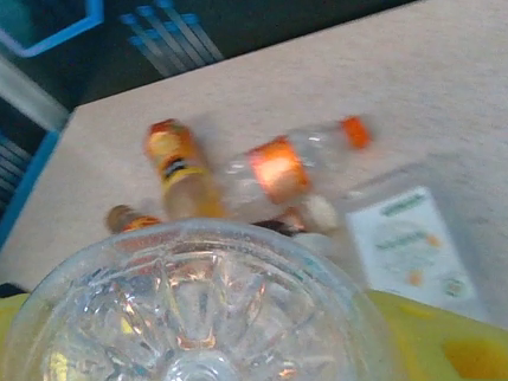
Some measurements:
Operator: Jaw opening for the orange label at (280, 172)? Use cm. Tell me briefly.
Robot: A grasp on the orange label at (280, 172) requires a jaw opening of about 4.3 cm.
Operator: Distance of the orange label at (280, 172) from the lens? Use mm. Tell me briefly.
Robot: The camera is separated from the orange label at (280, 172) by 438 mm.
